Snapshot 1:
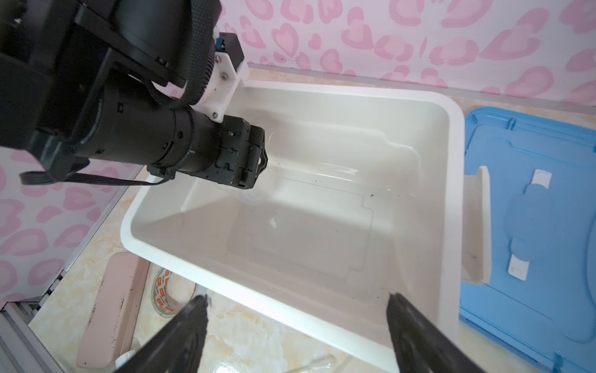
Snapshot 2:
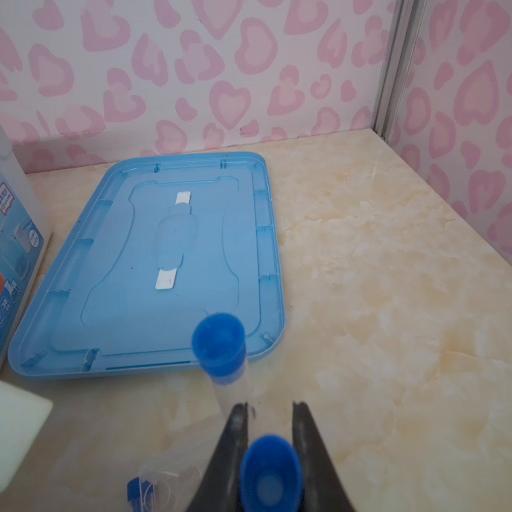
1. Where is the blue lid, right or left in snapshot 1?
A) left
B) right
B
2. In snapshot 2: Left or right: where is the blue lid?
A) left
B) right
A
